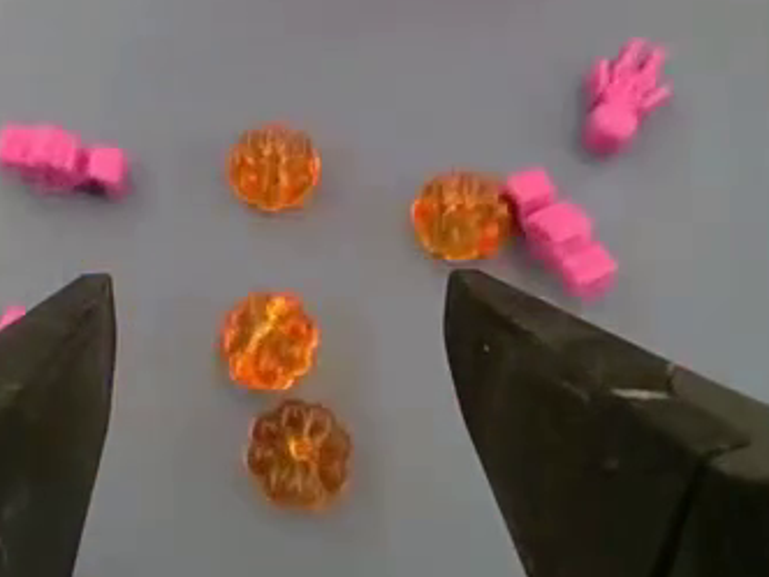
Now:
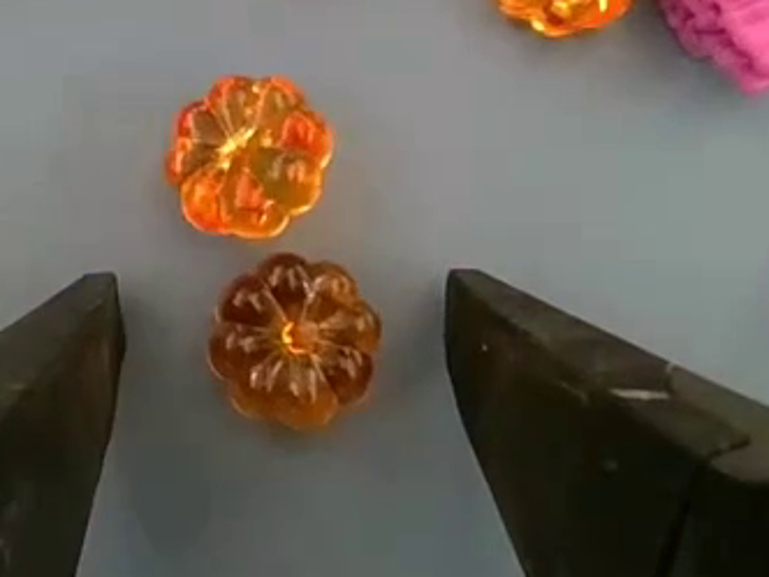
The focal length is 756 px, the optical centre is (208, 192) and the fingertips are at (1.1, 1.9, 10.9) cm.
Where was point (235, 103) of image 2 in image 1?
[260, 307]
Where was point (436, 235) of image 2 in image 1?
[385, 391]
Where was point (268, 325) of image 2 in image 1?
[281, 442]
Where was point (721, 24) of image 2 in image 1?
[551, 256]
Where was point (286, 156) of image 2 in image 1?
[289, 341]
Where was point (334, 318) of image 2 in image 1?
[323, 437]
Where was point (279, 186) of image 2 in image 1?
[285, 359]
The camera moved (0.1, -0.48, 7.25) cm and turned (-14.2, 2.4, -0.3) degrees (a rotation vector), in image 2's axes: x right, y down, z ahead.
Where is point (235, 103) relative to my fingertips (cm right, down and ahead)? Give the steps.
Match in image 1: (260, 307)
Lens distortion: small
Corrected for the turn = (260, 307) rotated by (14.2, -2.4, 0.3) degrees = (228, 119)
Shift in y = 119 − 103 = 16 px
Pixels from centre = 119 − 192 = -73 px
Depth = (focal length × move down − pixels from centre × move ahead) ÷ shift = (756 × (-0.48) − (-73) × 7.25) ÷ 16 = (-362.88 − (-529.25)) ÷ 16 = 166.37 ÷ 16 = 10.4 cm
Right of the camera = (x − centre x) × depth ÷ focal length = (235 − 208) × 10.4 ÷ 756 = 0.4 cm
Down from the camera = (y − centre y) × depth ÷ focal length = (103 − 192) × 10.4 ÷ 756 = -1.2 cm
From the fingertips = (right, down, depth) − fingertips = (0.4, -1.2, 10.4) − (1.1, 1.9, 10.9) = (-0.7, -3.1, -0.5) cm
Is that point where the fingertips would close? no
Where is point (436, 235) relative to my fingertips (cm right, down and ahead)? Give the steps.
Match in image 1: (385, 391)
Lens distortion: small
Corrected for the turn = (385, 391) rotated by (14.2, -2.4, 0.3) degrees = (346, 199)
Shift in x = 346 − 436 = -90 px
Pixels from centre = 346 − 208 = 138 px
Depth = (focal length × move right − pixels from centre × move ahead) ÷ shift = (756 × 0.1 − 138 × 7.25) ÷ (-90) = (75.6 − 1000.5) ÷ (-90) = -924.9 ÷ (-90) = 10.3 cm
Right of the camera = (x − centre x) × depth ÷ focal length = (436 − 208) × 10.3 ÷ 756 = 3.1 cm
Down from the camera = (y − centre y) × depth ÷ focal length = (235 − 192) × 10.3 ÷ 756 = 0.6 cm
From the fingertips = (right, down, depth) − fingertips = (3.1, 0.6, 10.3) − (1.1, 1.9, 10.9) = (2.0, -1.3, -0.6) cm
Is that point where the fingertips would close? maybe
